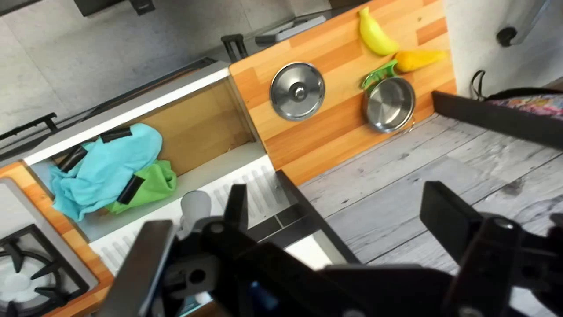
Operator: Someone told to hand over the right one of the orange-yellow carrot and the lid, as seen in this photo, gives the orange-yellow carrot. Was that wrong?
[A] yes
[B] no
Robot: [B]
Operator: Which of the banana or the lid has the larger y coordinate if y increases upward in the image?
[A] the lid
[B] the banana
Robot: [B]
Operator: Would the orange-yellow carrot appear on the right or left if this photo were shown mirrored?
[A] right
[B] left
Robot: [B]
